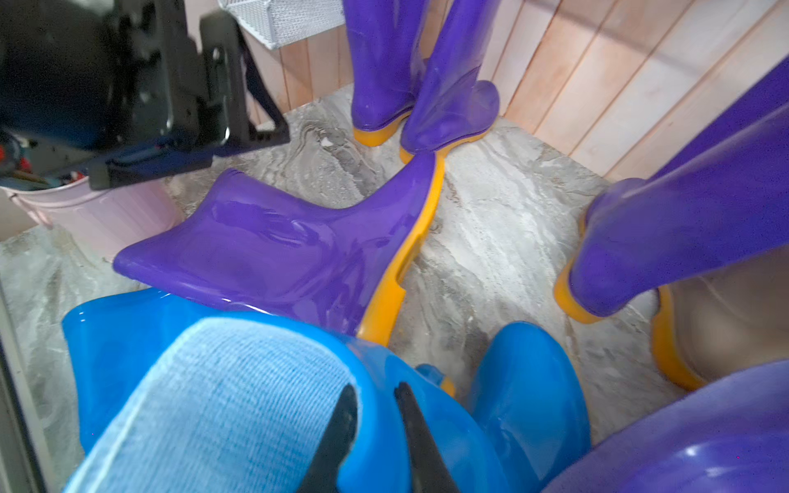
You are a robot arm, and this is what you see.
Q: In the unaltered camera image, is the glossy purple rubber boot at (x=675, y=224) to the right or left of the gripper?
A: Right
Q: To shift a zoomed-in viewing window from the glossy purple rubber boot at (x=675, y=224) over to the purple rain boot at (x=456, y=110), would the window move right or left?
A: Left
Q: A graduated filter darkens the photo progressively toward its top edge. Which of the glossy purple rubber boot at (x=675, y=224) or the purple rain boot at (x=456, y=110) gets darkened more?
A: The purple rain boot
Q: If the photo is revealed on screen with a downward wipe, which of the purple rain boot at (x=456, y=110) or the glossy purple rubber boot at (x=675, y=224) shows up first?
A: The purple rain boot
